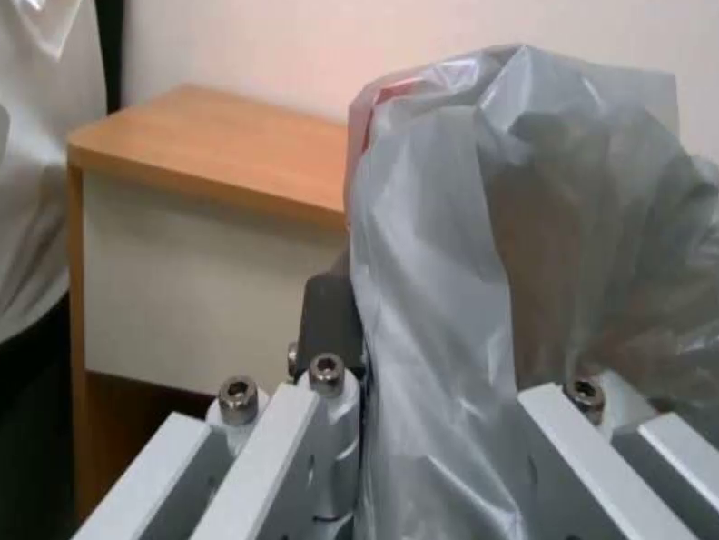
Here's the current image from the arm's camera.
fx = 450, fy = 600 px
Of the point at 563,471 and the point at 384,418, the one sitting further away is the point at 384,418.
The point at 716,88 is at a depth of 67.6 centimeters.
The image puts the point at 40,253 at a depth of 41.0 centimeters.
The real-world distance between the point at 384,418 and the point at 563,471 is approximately 3.7 centimeters.
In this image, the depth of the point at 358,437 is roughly 10.0 centimeters.
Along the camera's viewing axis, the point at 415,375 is 10.3 centimeters out.
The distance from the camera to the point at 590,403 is 9.4 centimeters.
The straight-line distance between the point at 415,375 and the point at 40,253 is 44.5 centimeters.
